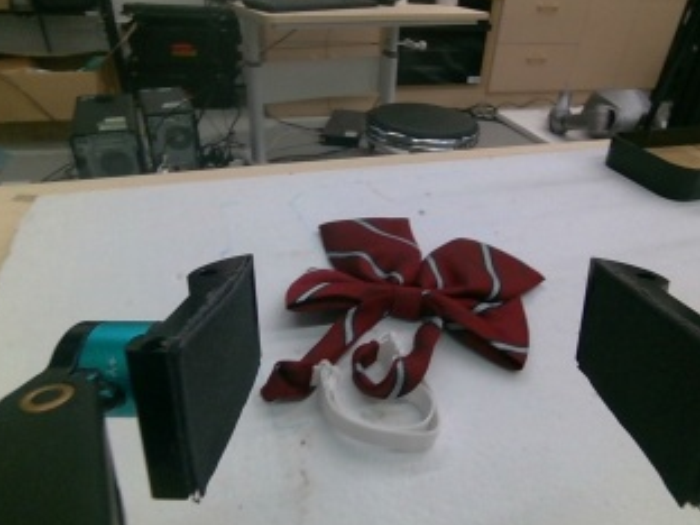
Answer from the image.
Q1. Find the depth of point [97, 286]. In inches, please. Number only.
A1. 10.4

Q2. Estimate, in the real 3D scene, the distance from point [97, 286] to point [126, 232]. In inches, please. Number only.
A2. 2.3

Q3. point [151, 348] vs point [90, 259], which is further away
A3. point [90, 259]

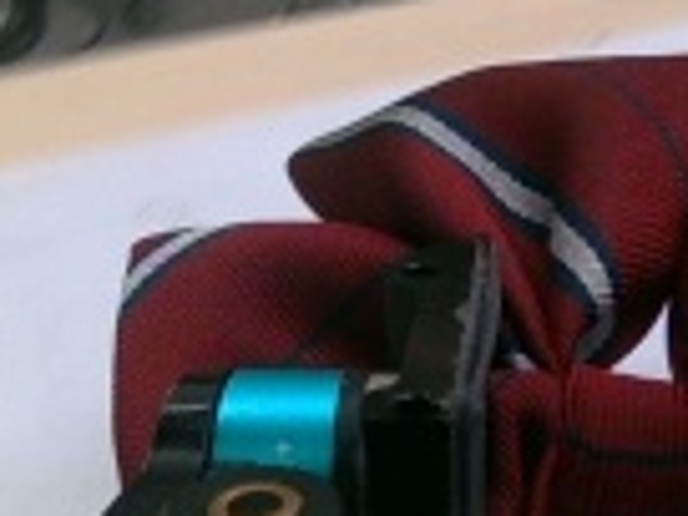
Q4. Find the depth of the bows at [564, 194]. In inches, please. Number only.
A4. 3.9

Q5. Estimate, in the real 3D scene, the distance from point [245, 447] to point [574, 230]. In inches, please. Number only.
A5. 1.5

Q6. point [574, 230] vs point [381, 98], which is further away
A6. point [381, 98]

